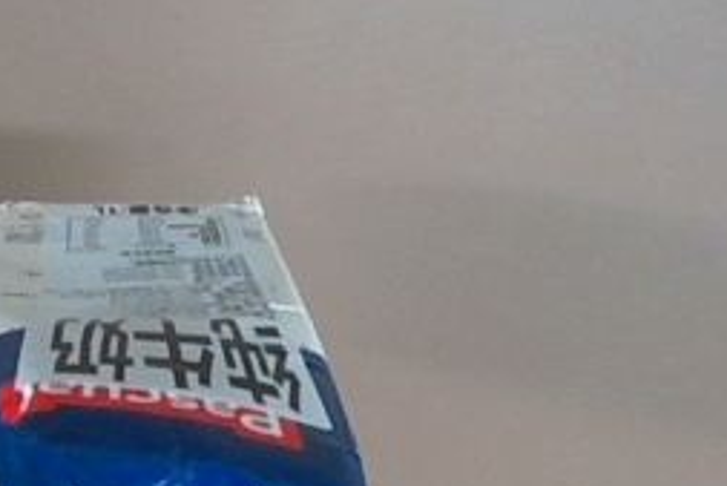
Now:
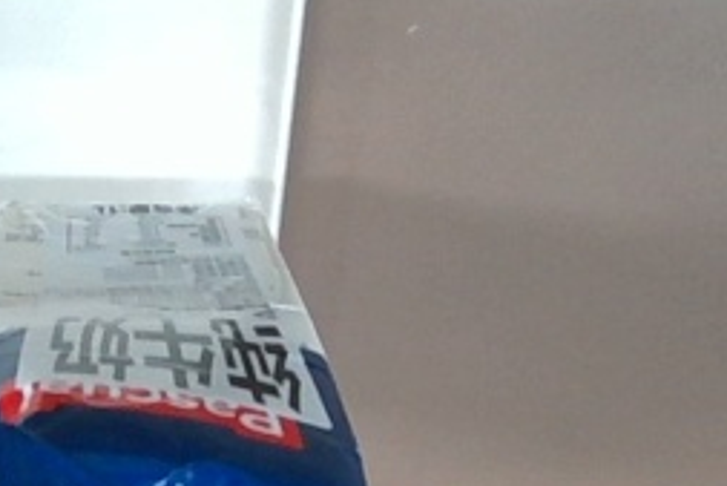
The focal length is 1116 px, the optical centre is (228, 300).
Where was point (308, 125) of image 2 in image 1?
out of view
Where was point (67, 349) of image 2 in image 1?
moved
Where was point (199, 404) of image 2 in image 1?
moved
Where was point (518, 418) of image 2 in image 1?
out of view
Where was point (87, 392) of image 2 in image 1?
moved
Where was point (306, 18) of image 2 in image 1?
out of view
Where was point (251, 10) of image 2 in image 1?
out of view
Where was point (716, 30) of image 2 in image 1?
out of view
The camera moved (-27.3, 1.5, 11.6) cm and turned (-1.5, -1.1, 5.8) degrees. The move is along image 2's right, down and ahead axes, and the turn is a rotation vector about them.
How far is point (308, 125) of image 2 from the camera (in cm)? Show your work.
In image 1: out of view, so can't triangulate
Depth by eye ~ 36.7 cm
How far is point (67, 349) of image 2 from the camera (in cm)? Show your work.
In image 1: it moved, so can't triangulate
Depth by eye ~ 19.5 cm
